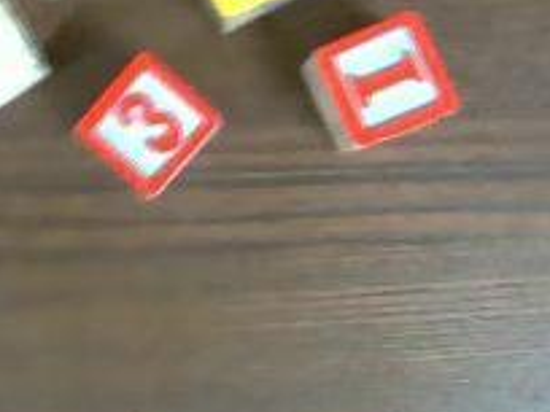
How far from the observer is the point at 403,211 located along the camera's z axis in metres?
0.28

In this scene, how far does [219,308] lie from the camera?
27.4 centimetres

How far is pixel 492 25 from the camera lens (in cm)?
27.7

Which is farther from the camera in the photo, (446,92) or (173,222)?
(173,222)

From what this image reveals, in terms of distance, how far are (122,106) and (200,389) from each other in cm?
9.3

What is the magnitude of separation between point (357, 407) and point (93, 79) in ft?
0.42

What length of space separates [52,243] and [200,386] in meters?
0.06

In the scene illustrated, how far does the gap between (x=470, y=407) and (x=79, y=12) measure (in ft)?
0.55

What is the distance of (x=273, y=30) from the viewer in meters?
0.27

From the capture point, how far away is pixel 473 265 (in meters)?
0.28

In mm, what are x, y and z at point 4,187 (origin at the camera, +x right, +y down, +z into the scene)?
(-85, -5, 267)

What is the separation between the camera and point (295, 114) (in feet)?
0.90

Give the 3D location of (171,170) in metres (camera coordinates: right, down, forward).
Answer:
(-0.029, -0.010, 0.241)

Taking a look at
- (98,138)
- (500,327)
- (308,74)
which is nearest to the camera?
(98,138)

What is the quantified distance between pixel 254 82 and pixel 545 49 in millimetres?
88

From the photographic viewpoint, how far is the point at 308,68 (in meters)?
0.26

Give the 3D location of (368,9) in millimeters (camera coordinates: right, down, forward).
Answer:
(28, -61, 274)

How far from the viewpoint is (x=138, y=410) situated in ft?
0.90

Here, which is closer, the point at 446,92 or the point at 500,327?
the point at 446,92

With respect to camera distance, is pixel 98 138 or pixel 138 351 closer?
pixel 98 138

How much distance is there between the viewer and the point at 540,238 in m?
0.28

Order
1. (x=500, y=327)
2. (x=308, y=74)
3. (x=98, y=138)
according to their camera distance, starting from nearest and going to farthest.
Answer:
(x=98, y=138)
(x=308, y=74)
(x=500, y=327)

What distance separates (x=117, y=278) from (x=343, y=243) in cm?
7.0
